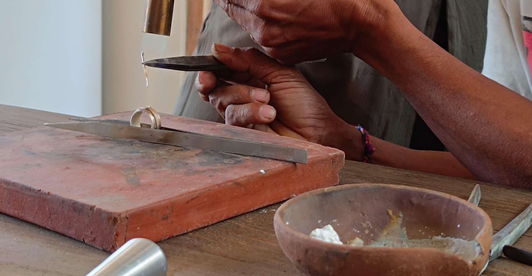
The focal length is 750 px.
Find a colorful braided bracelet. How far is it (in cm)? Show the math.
Pixel: (366, 145)
Endpoints: (363, 127), (370, 162)
Size in the image = √((370 - 363)² + (162 - 127)²) = 36 px
Actual size ≈ 3.2 cm
Distance from the camera = focal length · actual size / size in the image = 750 · 3.2 / 36 = 66.7 cm
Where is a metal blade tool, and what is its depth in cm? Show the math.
Pixel: (178, 136)
Endpoints: (45, 123), (304, 155)
Size in the image = √((304 - 45)² + (155 - 123)²) = 261 px
Actual size ≈ 17.9 cm
Distance from the camera = focal length · actual size / size in the image = 750 · 17.9 / 261 = 51.4 cm
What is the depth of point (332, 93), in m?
0.783
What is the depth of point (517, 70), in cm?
68.1
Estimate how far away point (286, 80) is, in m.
0.653
